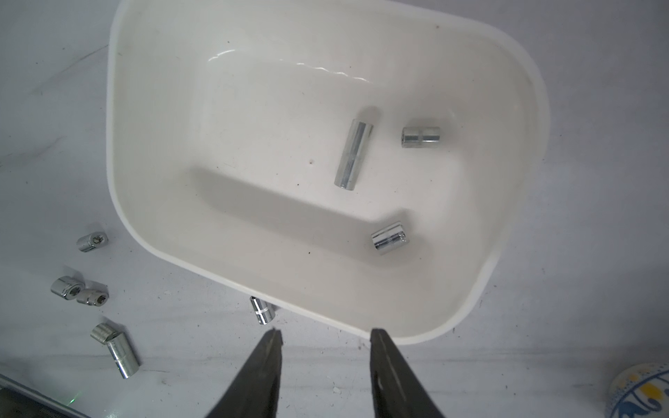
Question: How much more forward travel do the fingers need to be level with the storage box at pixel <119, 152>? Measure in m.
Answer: 0.097 meters

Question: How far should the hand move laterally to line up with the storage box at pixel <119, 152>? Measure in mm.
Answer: left 144 millimeters

